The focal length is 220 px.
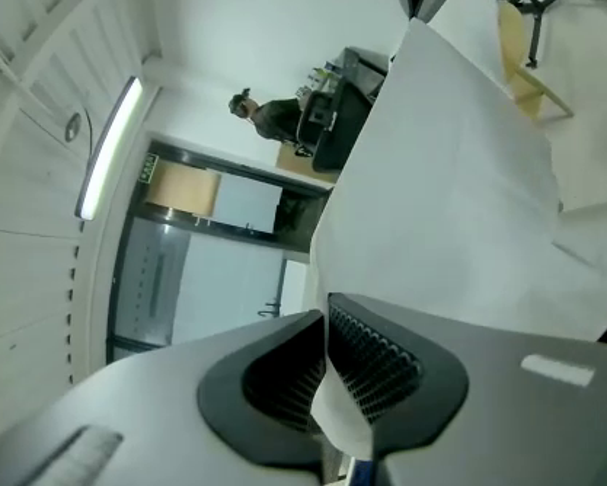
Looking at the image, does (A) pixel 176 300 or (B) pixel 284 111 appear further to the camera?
(A) pixel 176 300

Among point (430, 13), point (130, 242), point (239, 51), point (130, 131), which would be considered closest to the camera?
point (430, 13)

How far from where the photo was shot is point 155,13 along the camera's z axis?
1157 millimetres

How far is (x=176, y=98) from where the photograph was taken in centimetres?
214.1

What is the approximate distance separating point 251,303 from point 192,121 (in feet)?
7.76

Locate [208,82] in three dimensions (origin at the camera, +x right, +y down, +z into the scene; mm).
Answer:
(-1162, -1799, 2028)

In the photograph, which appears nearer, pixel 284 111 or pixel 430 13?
pixel 430 13

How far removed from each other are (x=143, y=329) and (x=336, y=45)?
3.78 metres

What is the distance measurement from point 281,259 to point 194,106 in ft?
7.40

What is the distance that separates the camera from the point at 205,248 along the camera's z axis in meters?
2.68

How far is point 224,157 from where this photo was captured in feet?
8.50

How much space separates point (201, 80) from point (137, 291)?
2.63 metres

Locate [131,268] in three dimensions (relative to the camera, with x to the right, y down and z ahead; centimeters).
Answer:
(-207.3, 39.7, 239.8)

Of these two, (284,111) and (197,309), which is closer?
(284,111)

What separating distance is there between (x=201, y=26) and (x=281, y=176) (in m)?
2.02

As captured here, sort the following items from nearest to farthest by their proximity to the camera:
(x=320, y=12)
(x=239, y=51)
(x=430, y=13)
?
(x=430, y=13)
(x=320, y=12)
(x=239, y=51)

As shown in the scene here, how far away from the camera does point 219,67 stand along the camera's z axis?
6.211ft

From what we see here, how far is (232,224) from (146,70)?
2180 millimetres

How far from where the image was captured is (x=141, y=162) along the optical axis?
89.21 inches

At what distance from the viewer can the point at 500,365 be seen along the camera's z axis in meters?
0.05

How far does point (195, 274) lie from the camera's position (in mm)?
2653

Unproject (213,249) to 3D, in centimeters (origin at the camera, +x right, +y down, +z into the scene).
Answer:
(-112.3, 10.7, 271.4)

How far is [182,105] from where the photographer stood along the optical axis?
2173 mm
